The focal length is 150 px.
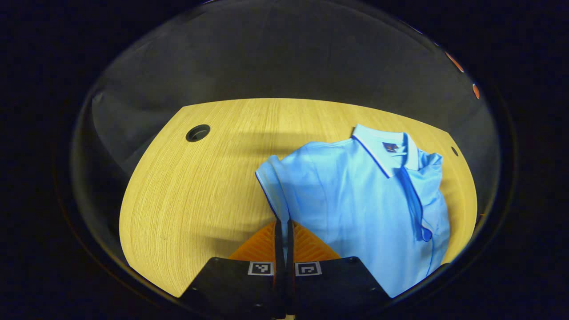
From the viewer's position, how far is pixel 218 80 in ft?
0.819

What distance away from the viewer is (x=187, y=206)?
16.5 centimetres

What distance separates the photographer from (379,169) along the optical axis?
0.200 meters

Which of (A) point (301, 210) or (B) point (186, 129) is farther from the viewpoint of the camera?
(B) point (186, 129)

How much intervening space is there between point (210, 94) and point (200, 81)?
50 mm

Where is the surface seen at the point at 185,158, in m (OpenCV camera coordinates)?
(-0.179, -0.009, 0.213)

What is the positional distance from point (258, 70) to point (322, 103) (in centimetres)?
17.0

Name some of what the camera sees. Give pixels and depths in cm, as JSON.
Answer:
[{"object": "shirt", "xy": [364, 200], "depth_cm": 17.3}]

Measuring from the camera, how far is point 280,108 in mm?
284

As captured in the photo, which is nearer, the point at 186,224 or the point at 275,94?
the point at 186,224

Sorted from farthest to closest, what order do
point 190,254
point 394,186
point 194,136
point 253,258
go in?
point 194,136 → point 394,186 → point 190,254 → point 253,258

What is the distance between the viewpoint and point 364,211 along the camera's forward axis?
164mm

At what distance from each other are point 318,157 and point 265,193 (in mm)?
97

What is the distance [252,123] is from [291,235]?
226 millimetres

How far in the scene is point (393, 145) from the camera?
0.232 meters

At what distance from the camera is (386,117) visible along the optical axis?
0.961ft

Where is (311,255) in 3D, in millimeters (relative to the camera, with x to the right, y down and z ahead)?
(20, 77, 82)

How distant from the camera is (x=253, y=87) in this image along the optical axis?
0.279m
